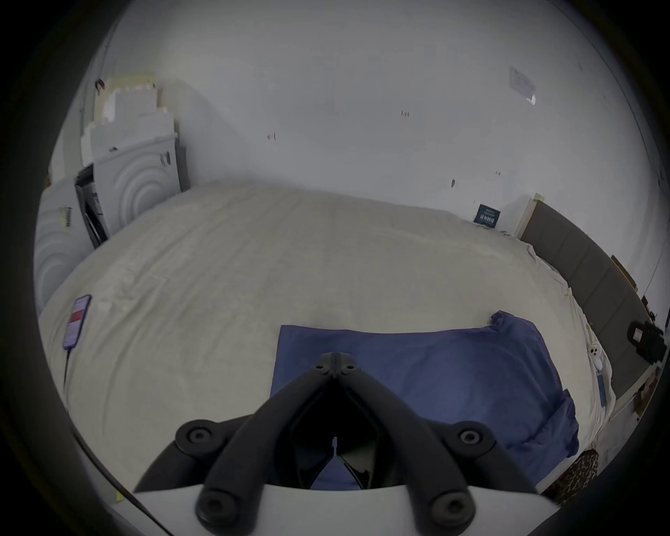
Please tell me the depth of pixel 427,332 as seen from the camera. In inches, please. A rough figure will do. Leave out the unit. 13
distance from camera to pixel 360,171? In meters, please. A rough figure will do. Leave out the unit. 0.92
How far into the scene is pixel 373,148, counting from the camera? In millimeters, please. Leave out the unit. 838
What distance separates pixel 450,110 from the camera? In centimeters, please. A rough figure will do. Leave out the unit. 65
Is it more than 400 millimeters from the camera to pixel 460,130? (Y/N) Y
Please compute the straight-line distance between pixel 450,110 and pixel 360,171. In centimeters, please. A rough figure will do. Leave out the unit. 58
